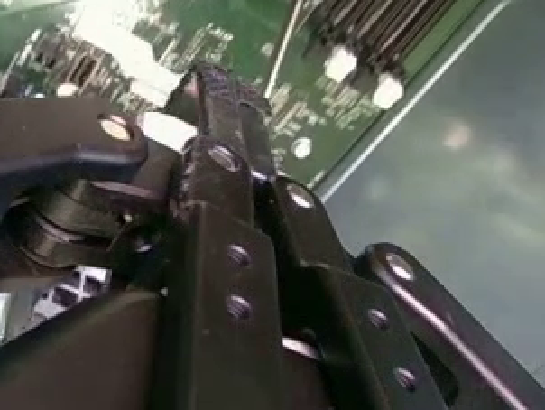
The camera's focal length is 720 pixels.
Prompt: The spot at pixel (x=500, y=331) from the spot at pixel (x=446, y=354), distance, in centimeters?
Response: My estimate is 8.4 cm.

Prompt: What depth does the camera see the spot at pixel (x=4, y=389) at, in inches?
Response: 2.5 in, roughly.

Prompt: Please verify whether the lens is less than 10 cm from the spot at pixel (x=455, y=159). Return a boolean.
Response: false

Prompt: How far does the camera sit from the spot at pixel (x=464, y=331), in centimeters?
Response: About 11.6 cm from the camera.

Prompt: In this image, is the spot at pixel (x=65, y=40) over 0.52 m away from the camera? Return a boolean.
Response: false

